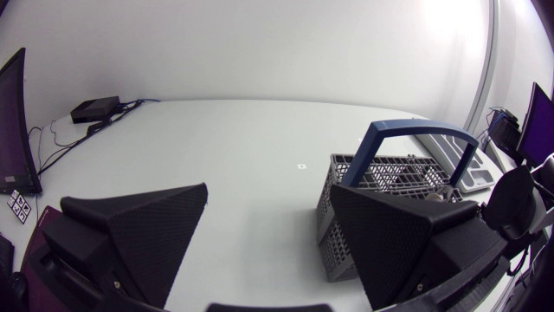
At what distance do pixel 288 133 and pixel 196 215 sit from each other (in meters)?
0.451

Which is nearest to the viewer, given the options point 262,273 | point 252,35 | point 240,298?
point 240,298

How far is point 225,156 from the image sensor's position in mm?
436

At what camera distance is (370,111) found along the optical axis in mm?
723

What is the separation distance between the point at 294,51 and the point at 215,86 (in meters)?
0.318

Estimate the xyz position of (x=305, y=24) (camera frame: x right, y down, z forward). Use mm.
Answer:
(125, -405, 587)

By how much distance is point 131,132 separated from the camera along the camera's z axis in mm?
497

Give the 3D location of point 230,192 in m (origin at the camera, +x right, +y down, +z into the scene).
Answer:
(-0.071, 0.095, 0.349)

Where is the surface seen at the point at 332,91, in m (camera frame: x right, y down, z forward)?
(0.254, -0.199, 0.736)

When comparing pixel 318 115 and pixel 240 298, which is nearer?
pixel 240 298

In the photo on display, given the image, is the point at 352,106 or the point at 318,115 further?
the point at 352,106

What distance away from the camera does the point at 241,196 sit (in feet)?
1.130

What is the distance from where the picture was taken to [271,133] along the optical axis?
0.533 m

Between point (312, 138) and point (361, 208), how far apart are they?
17.82 inches

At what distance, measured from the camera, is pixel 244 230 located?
11.17 inches

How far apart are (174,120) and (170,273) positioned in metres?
0.569

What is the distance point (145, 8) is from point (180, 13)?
0.495 feet

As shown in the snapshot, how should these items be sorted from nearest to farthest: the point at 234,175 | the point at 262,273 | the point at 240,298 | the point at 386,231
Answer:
1. the point at 386,231
2. the point at 240,298
3. the point at 262,273
4. the point at 234,175

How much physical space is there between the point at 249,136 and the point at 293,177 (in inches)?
6.94

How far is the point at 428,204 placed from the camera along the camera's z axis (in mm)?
49

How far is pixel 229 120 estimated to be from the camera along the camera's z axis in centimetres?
57.9

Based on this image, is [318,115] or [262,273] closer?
[262,273]

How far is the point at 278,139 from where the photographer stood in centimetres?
50.8
